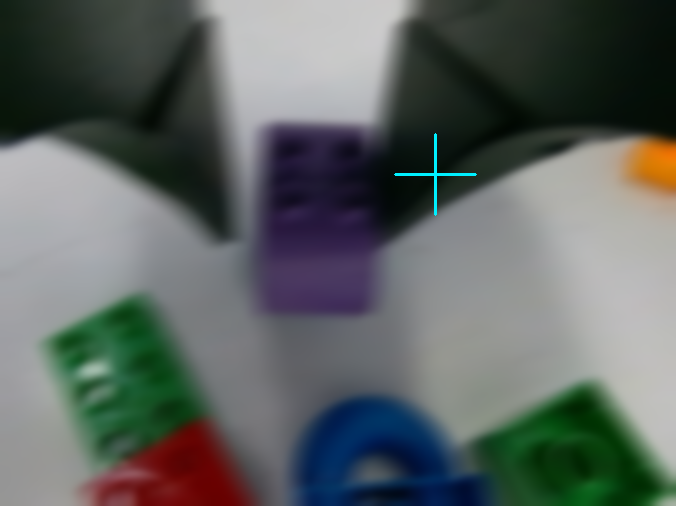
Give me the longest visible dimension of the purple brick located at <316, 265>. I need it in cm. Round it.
My estimate is 5 cm.
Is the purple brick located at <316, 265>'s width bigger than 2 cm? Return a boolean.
True
